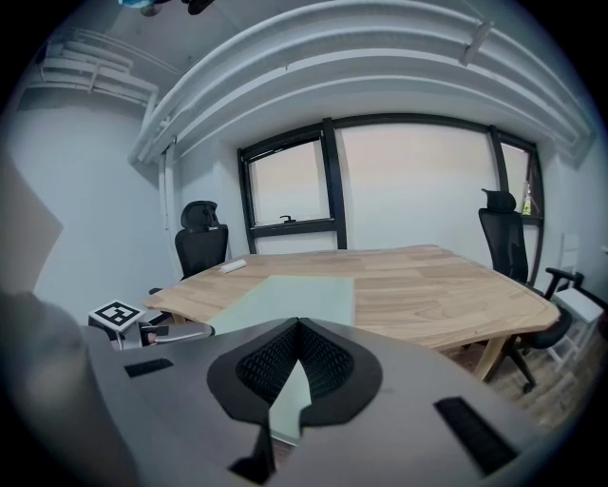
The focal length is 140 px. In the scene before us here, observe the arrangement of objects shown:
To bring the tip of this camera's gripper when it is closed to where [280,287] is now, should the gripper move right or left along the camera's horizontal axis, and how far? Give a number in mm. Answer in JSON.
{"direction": "left", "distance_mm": 66}

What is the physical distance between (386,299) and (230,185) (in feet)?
4.454

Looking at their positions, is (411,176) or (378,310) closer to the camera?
(378,310)

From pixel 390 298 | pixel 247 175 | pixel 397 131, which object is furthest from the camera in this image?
pixel 247 175

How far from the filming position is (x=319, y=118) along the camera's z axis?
0.908 meters

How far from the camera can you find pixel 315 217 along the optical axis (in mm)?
1169

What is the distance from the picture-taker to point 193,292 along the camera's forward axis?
0.462 meters

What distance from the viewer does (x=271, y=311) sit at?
0.302m

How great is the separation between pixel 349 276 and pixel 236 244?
1.046 metres

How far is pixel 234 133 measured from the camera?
3.132ft

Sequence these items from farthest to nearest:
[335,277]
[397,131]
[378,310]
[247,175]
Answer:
[247,175] > [397,131] > [335,277] > [378,310]

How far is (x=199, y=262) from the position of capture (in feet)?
2.579

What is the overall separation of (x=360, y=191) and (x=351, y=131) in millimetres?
503

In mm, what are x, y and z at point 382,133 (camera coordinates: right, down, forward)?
(608, -871, 875)

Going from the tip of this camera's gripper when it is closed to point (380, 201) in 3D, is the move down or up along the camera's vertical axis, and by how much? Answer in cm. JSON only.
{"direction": "up", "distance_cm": 39.0}

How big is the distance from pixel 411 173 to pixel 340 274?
1.018 m

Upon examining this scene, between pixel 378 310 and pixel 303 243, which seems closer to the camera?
pixel 378 310

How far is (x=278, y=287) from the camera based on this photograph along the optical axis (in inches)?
17.13

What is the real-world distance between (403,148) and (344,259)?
100.8 cm

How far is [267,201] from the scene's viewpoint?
127.2cm

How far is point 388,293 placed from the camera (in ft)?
1.081

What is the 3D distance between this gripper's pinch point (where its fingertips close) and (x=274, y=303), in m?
0.266

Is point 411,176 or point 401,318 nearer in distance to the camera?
point 401,318

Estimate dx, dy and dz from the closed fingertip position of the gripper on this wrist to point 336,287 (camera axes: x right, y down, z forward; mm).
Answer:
(99, 67, 289)

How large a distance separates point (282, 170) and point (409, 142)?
1075 millimetres

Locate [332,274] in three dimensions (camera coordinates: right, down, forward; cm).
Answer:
(10.2, 10.4, 50.3)

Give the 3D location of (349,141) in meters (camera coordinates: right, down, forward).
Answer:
(0.354, -0.823, 0.967)
